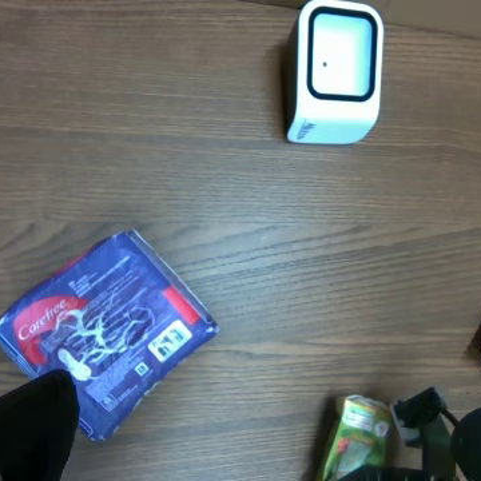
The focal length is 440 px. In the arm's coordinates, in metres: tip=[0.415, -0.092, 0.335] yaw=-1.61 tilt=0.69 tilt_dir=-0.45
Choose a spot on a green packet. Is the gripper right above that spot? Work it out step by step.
Green packet: at (358, 434)
Spot straight below the gripper: (190, 334)
Offset right in the picture ~ 0.171 m
Offset up in the picture ~ -0.101 m
Picture right, in the arm's axes = (cos(yaw), sin(yaw)) = (cos(-1.61), sin(-1.61)) = (-0.039, -0.999)
Picture up, in the arm's axes = (-sin(yaw), cos(yaw)) = (0.999, -0.039)
Move = offset right * picture right + offset up * picture up = 0.171 * (-0.039, -0.999) + (-0.101) * (0.999, -0.039) = (-0.108, -0.167) m
Goal = tip + move = (0.415, -0.092) + (-0.108, -0.167) = (0.307, -0.259) m
Length of the move = sqrt((-0.108)**2 + (-0.167)**2) = 0.199 m
Lined up (within 0.02 m)? 0.199 >= 0.02, so no
